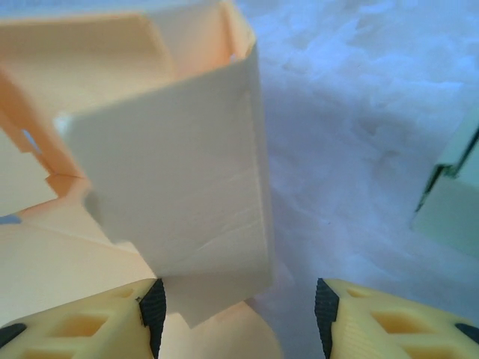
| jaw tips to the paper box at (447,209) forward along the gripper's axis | 0.029 metres. |
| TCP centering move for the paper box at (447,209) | Right by 0.081 metres, up by 0.013 metres. |
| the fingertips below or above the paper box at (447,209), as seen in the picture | Below. |
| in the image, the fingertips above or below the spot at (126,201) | Below. |
